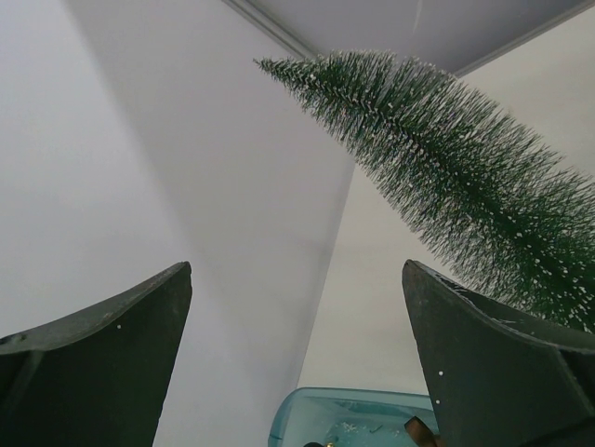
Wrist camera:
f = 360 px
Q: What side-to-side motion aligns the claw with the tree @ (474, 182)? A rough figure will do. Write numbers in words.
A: Right by thirteen centimetres.
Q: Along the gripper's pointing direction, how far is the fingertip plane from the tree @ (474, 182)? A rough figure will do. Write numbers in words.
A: Eleven centimetres.
